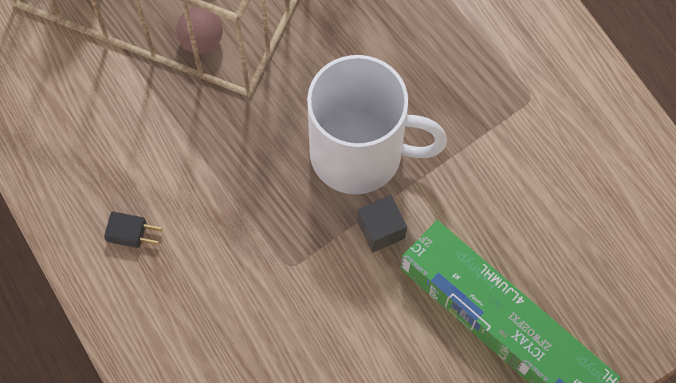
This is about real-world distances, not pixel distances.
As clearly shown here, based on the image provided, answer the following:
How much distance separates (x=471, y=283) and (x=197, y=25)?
0.337 metres

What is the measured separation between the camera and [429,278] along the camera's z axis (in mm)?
1028

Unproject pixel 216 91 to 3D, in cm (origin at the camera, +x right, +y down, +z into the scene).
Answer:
(-11.1, -9.2, 112.9)

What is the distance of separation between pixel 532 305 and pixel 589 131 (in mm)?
190

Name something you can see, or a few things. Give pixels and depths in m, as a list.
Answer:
- mug (359, 116): 1.116 m
- plug (127, 230): 1.066 m

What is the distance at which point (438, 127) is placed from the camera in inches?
40.26

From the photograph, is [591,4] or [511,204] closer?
[511,204]

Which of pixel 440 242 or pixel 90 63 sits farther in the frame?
pixel 90 63

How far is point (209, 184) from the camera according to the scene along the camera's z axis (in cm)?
109.7

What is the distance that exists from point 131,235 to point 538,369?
363 millimetres

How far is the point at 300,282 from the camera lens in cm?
106.6

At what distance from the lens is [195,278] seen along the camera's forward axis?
106.7 cm

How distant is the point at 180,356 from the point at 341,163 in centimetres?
21.2

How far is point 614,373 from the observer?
3.281ft

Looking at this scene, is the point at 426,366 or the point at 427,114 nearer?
the point at 426,366

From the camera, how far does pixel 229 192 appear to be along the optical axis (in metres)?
1.095

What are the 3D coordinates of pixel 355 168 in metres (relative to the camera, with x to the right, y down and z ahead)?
(0.014, -0.019, 1.037)

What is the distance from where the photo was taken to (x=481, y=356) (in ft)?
3.422
